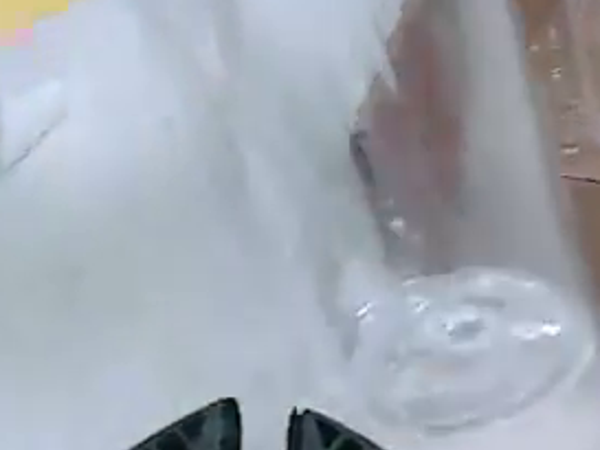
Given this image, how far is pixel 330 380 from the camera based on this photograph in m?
0.27

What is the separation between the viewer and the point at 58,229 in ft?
1.10

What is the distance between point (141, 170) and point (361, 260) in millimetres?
94

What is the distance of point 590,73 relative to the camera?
30.8cm

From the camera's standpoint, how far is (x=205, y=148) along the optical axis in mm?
341

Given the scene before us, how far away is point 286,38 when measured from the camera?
0.36 meters

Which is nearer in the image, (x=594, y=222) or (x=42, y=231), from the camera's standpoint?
(x=594, y=222)

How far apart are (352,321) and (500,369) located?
44 mm

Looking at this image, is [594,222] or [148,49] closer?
[594,222]

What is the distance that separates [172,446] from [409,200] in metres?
0.18

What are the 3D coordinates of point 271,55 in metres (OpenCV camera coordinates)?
(-0.010, -0.061, 0.361)

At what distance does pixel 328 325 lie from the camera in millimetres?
278

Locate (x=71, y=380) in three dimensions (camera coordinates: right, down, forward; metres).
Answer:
(-0.068, 0.046, 0.293)

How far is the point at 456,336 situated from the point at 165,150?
0.13 meters

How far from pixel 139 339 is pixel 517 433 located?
0.12m

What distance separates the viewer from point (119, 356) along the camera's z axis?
29.3 centimetres

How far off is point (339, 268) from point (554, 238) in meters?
0.07

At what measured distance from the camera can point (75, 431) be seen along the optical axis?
0.28 m

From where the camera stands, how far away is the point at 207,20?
1.267ft

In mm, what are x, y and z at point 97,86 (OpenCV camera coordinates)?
(-76, -52, 379)
